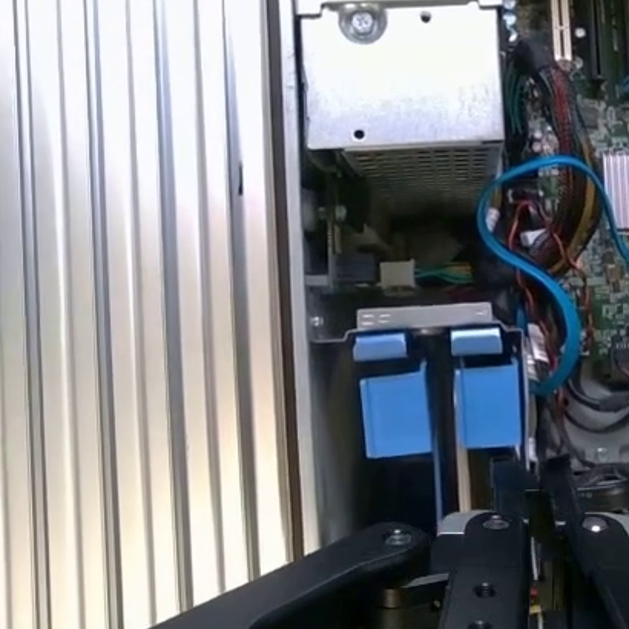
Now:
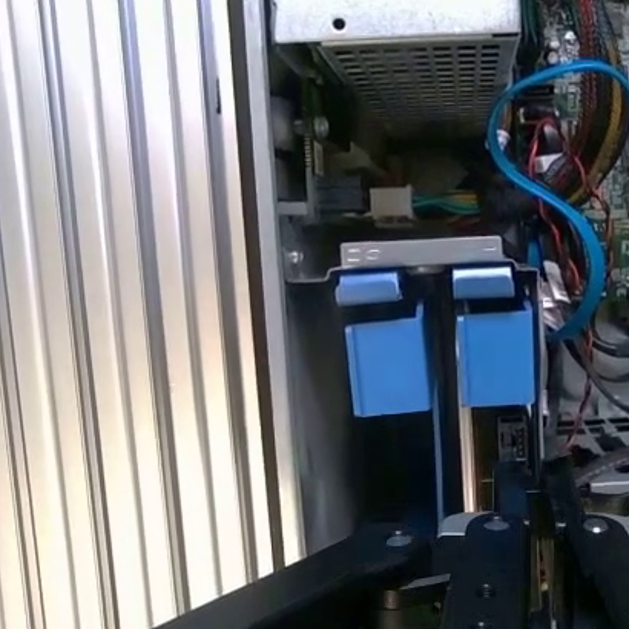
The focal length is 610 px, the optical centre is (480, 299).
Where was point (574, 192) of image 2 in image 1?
[556, 263]
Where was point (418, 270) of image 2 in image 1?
[421, 332]
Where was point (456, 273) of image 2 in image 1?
[453, 334]
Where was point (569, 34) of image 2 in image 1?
[550, 128]
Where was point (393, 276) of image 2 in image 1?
[401, 337]
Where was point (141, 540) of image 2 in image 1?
[154, 593]
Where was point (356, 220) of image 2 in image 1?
[368, 289]
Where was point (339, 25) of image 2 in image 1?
[359, 135]
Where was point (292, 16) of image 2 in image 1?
[321, 127]
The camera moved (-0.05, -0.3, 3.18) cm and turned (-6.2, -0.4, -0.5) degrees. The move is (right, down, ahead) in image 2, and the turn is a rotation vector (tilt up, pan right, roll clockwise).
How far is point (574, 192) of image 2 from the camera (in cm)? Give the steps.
Same point in image 1: (556, 263)
Lens distortion: small
Without the rotation = (556, 263) rotated by (6.2, 0.4, 0.5) degrees = (562, 197)
Parallax in x = 562 - 574 = -12 px
Pixels from centre = 562 - 480 = 82 px
Depth = (focal length * move right - pixels from centre * move ahead) / parallax = (610 * (-0.05) - 82 * 3.18) / (-12) = (-30.5 - 260.76) / (-12) = -291.26 / (-12) = 24.3 cm
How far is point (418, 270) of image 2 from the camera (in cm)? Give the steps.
Same point in image 1: (421, 332)
Lens distortion: small
Without the rotation = (421, 332) rotated by (6.2, 0.4, 0.5) degrees = (425, 265)
Parallax in x = 425 - 418 = 7 px, too small to triangulate
Estimated depth: about 16.8 cm
